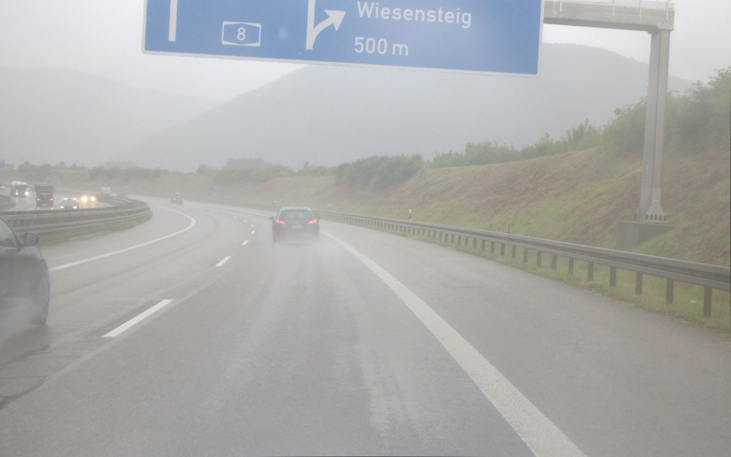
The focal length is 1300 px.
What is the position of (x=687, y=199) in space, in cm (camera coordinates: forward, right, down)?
(3994, 994, -74)

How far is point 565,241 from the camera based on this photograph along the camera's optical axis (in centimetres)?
3624

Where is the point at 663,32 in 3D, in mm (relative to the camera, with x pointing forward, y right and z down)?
(35657, 8212, -5184)

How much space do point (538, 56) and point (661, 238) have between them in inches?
238

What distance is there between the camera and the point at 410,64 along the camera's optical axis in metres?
36.1

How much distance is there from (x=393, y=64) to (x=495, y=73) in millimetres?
2836

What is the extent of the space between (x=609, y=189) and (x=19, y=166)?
1617 centimetres

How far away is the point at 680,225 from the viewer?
36199 millimetres

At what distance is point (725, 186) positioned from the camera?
38437 millimetres

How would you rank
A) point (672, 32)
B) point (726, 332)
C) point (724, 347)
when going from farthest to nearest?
point (672, 32) → point (726, 332) → point (724, 347)

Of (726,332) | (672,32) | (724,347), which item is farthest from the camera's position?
(672,32)

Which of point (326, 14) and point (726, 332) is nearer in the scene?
point (726, 332)

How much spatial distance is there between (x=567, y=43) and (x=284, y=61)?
25.7 ft

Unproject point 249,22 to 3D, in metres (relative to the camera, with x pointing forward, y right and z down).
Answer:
(35.81, -3.12, -5.49)

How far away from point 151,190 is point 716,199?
52.7 ft

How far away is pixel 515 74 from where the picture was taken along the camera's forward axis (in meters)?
36.2

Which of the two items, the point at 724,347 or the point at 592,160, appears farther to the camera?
the point at 592,160

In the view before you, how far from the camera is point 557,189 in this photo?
36388 mm

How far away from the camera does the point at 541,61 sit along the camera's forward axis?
36.2 m

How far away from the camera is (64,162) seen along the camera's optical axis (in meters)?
35.6

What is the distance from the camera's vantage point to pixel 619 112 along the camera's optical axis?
118 ft

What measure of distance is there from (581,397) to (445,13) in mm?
11176
